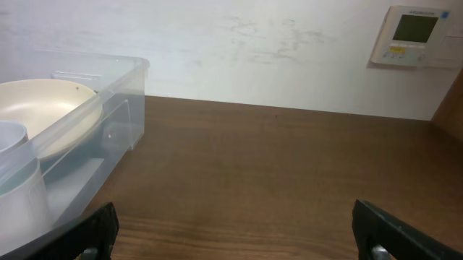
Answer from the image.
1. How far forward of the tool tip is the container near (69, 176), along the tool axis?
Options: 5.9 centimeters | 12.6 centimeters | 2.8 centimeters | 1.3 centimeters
12.6 centimeters
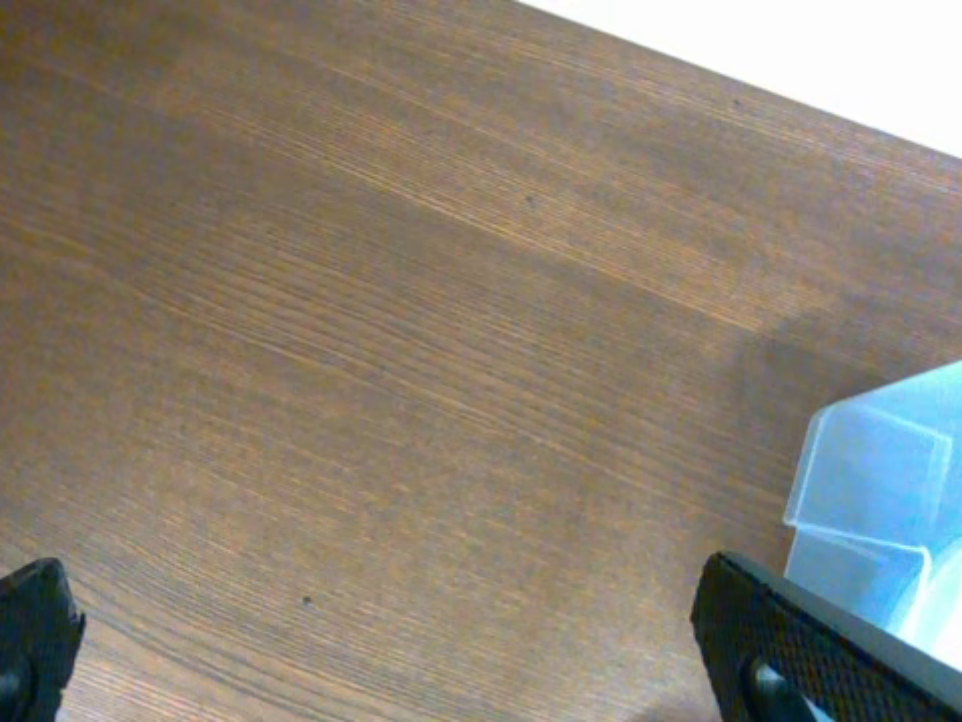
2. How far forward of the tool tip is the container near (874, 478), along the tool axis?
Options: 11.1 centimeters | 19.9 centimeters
19.9 centimeters
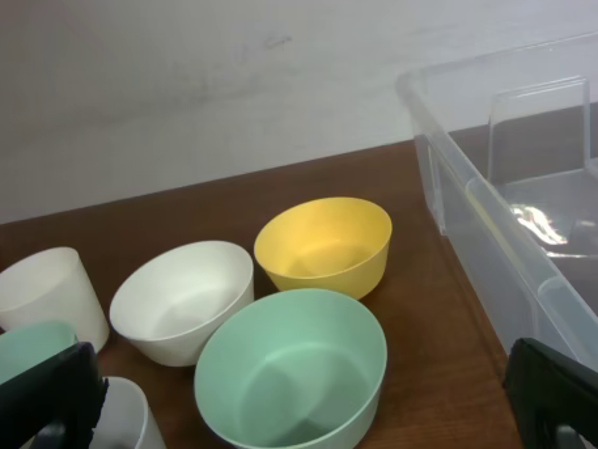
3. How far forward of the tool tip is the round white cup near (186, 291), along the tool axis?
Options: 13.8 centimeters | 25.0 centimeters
25.0 centimeters
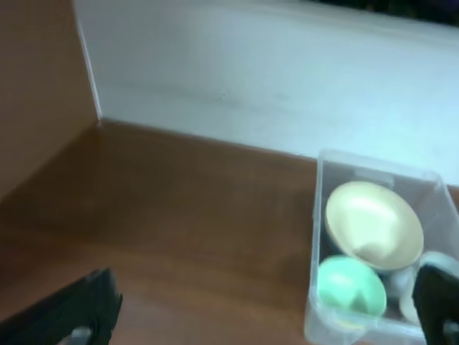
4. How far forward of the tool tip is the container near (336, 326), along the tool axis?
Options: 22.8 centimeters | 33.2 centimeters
22.8 centimeters
